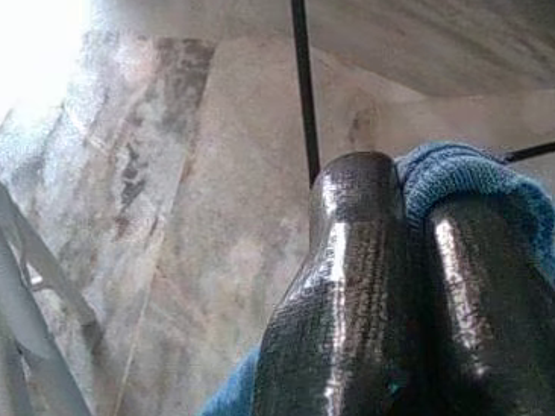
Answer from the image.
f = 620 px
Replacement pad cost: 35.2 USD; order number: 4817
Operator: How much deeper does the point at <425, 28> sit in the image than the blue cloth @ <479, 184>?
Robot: 40.6 inches.
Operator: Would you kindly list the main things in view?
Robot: Dark gripper fingers, blue cloth, marbled floor, pale grey legs or bars, thin dark strips
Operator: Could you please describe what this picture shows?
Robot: Two shiny, dark, textured gripper fingers are seen with a blue knitted-looking cloth above a marbled grey and beige floor, with pale bars at the left edge.
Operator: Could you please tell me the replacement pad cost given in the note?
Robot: The replacement pad cost is 35.2 USD.
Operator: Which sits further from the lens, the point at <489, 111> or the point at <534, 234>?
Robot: The point at <489, 111>.
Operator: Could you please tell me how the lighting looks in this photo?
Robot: The top left corner is washed out by bright light, while the rest is more dimly lit.
